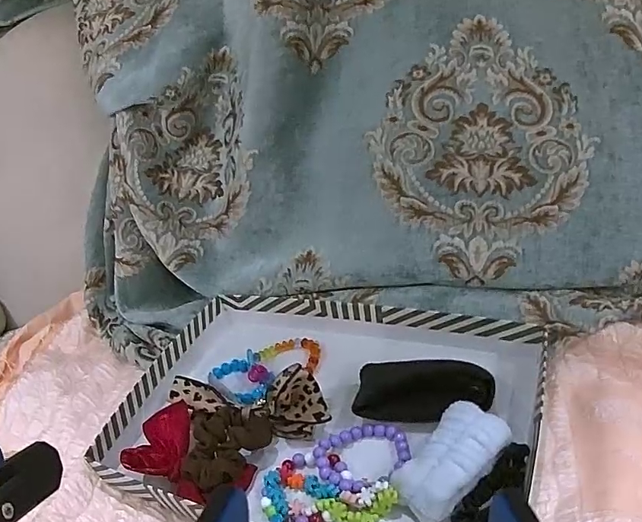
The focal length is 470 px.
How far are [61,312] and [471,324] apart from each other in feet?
1.923

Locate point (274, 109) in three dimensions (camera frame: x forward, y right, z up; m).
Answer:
(0.437, -0.046, 0.148)

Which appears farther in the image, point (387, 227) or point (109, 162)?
point (109, 162)

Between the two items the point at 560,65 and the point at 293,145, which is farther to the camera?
the point at 293,145

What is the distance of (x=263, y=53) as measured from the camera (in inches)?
16.42

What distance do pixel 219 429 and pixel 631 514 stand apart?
0.961ft

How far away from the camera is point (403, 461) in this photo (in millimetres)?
291

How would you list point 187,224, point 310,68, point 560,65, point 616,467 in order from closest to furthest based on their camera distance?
1. point 616,467
2. point 560,65
3. point 310,68
4. point 187,224

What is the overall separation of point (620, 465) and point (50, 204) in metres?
0.754

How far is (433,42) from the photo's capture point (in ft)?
1.363

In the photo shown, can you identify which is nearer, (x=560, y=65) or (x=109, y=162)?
(x=560, y=65)

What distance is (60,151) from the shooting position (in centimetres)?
58.2

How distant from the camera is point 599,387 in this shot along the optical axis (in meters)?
0.318

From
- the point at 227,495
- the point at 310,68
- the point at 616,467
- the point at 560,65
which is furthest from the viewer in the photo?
the point at 310,68

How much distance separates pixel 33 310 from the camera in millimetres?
722

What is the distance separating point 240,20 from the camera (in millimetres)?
457

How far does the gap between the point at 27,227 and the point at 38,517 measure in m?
0.505

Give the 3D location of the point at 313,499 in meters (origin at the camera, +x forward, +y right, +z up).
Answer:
(0.284, -0.007, -0.159)

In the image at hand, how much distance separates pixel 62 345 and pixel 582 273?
0.610 m

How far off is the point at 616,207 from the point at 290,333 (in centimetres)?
33.6

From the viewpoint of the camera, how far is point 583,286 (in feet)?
1.288

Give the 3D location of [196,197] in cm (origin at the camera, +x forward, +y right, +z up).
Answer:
(50.7, -13.8, 7.5)

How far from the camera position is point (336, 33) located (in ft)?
1.435
